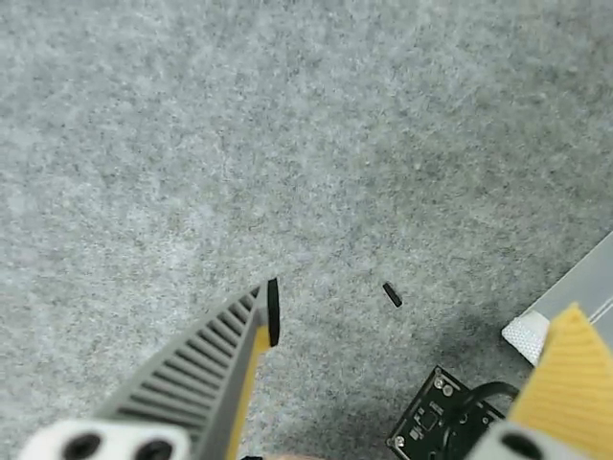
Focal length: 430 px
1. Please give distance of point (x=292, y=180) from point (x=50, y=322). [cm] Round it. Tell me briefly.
Straight line: 13cm.
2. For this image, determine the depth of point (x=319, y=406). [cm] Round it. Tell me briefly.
Looks like 21cm.
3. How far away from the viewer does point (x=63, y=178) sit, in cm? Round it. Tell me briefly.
Maybe 18cm.
